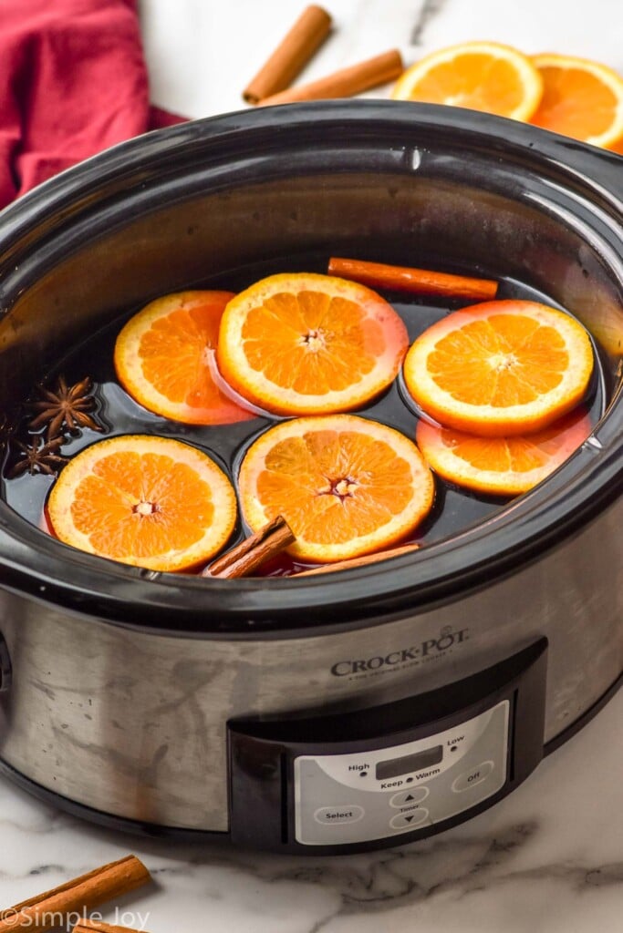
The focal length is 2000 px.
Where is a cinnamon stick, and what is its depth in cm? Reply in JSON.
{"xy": [412, 280], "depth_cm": 89.2}
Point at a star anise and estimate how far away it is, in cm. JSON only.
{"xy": [65, 408], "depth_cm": 84.1}
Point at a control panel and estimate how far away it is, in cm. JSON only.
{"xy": [388, 762], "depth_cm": 72.7}
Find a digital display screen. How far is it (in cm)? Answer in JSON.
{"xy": [410, 763], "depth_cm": 73.1}
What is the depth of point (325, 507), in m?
0.795
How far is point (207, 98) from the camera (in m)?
1.097
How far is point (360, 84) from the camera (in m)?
1.092
